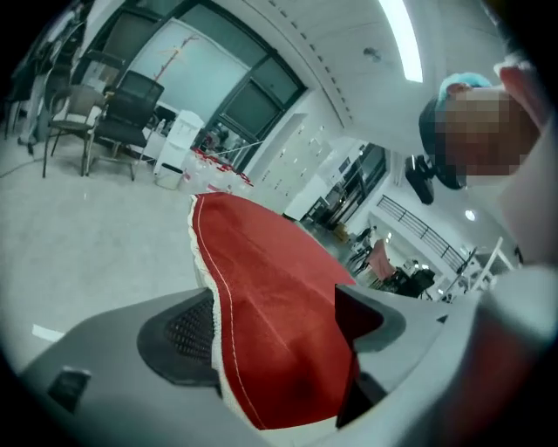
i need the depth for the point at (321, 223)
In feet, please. approx. 16.7 feet
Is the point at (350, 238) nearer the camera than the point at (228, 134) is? no
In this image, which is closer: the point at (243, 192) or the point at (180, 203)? the point at (180, 203)
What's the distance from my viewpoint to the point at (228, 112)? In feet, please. approx. 5.6 feet
